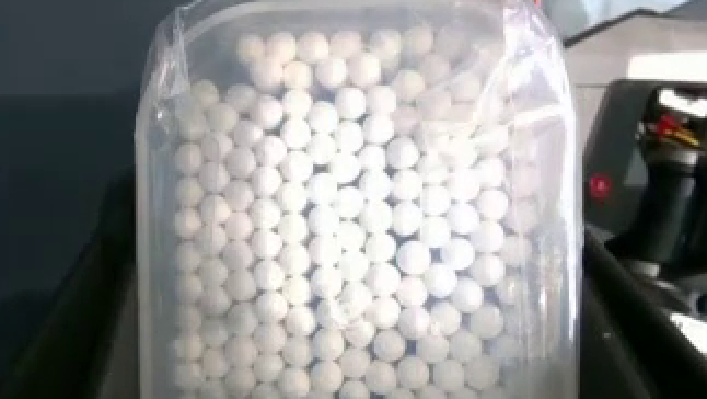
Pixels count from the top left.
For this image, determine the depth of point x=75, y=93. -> 7.2 inches
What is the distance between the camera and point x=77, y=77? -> 7.2 inches
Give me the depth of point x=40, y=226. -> 7.3 inches
